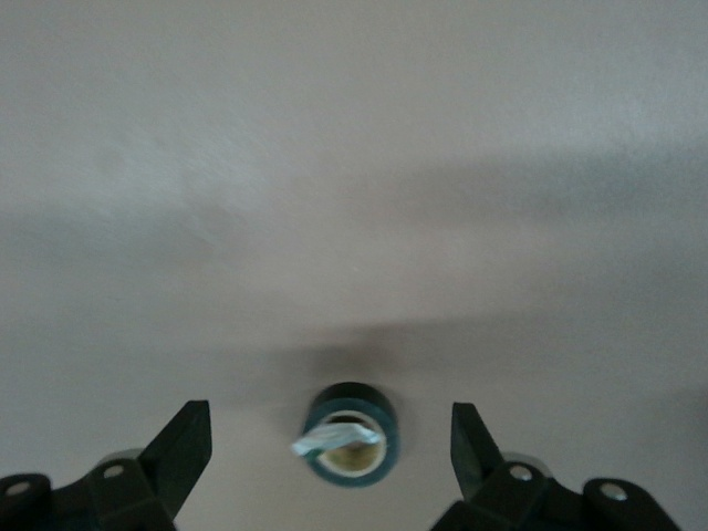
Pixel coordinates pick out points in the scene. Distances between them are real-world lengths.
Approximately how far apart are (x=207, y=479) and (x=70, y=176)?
0.615ft

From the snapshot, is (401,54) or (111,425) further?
(111,425)

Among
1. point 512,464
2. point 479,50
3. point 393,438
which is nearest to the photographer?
point 512,464

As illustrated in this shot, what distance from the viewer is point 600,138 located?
20.3 cm

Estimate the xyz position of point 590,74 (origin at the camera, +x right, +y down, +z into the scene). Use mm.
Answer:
(108, -91, 198)

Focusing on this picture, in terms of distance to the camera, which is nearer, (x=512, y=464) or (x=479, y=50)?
(x=512, y=464)

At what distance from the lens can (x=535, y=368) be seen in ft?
0.749

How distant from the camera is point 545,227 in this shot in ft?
0.698

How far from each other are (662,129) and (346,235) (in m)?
0.158

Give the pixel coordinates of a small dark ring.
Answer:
(352, 434)

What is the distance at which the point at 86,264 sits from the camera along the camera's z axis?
232 millimetres

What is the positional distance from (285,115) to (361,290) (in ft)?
0.313

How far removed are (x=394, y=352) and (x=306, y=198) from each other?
0.307 ft

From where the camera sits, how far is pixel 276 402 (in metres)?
0.242

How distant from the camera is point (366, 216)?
21.7 centimetres

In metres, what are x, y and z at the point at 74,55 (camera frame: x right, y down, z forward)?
(-0.139, -0.106, 0.210)

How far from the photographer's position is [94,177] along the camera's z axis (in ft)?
0.727

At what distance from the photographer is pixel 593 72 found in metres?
0.197
